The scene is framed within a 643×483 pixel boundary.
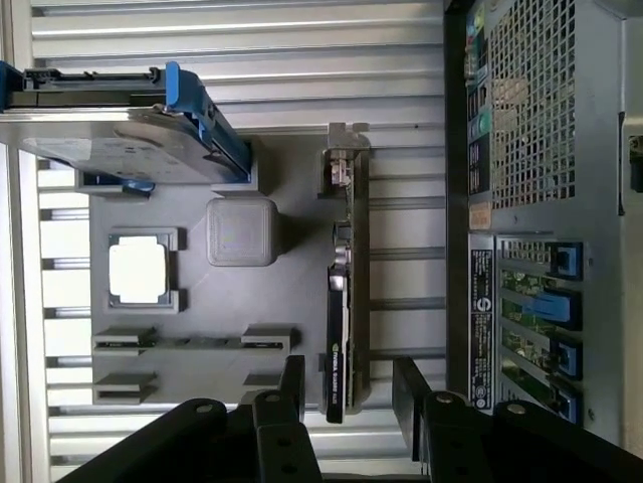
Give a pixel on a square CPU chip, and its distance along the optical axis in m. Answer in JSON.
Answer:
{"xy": [140, 271], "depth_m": 0.292}

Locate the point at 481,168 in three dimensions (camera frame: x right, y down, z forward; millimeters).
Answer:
(106, -51, 262)

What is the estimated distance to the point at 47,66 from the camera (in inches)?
12.30

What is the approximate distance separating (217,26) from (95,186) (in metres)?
0.155

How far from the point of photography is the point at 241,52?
0.309 metres

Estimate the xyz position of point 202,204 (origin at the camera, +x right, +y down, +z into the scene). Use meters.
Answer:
(-0.092, -0.031, 0.304)

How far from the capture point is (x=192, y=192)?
304 millimetres

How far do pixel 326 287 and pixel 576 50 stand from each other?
0.685ft

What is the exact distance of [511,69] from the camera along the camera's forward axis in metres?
0.216

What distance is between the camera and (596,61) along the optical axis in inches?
5.84

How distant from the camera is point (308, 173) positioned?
30.4 cm

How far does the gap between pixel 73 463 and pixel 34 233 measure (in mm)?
190

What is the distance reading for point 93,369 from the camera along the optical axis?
1.011 feet

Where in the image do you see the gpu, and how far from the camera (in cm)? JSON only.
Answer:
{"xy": [342, 291], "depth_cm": 23.1}

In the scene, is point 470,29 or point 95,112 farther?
point 470,29

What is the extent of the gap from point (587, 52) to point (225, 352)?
28.4 centimetres

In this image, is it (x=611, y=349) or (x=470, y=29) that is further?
(x=470, y=29)

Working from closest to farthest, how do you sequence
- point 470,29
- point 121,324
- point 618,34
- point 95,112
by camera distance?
point 618,34
point 95,112
point 470,29
point 121,324

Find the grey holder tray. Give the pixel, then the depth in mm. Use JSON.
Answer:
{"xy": [221, 322], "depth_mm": 307}

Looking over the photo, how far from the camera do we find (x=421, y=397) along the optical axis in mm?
122
